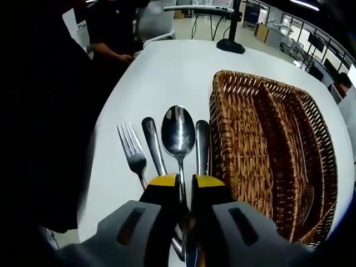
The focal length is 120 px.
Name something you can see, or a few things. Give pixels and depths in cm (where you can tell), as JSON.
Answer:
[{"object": "brown wicker basket", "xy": [261, 139], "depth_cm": 14.6}, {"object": "seated person", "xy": [112, 28]}, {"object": "knife", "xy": [153, 146], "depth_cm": 15.1}, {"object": "fork", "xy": [132, 152], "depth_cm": 14.6}, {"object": "spoon", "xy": [177, 133], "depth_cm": 13.8}, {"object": "white table", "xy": [161, 71], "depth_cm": 24.3}]

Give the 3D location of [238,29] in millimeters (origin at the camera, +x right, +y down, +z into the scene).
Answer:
(2606, -4489, 3788)

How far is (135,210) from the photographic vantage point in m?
0.053

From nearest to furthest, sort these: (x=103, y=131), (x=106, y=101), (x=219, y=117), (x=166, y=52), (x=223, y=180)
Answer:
(x=223, y=180)
(x=219, y=117)
(x=103, y=131)
(x=106, y=101)
(x=166, y=52)

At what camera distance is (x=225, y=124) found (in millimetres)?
108

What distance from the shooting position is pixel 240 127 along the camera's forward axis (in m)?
0.159

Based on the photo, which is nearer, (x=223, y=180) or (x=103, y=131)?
(x=223, y=180)

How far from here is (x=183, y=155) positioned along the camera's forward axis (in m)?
0.137

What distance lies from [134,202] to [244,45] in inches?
145.45

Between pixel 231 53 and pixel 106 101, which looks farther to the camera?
pixel 231 53

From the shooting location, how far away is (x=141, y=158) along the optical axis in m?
0.142

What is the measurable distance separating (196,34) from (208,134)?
3.461 metres

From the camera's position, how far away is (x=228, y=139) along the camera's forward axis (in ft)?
0.328

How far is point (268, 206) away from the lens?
93mm

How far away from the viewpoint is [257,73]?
0.252m

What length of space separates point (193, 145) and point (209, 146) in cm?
2.0

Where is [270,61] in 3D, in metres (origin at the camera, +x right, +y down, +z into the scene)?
(0.333, -0.241, 0.314)

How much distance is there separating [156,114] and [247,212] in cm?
16.9
